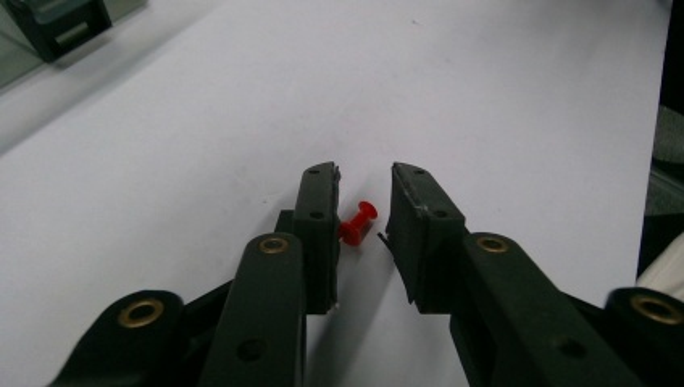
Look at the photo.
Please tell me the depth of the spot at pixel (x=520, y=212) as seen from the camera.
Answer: 12.9 centimetres
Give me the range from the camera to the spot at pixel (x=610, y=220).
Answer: 13.4 centimetres
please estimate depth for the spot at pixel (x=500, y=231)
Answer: 12.4 centimetres
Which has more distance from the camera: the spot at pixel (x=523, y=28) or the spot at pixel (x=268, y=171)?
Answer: the spot at pixel (x=523, y=28)
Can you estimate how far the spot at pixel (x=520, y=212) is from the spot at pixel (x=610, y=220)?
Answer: 3.8 centimetres
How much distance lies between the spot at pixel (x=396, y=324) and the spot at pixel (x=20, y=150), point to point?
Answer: 12.9 centimetres
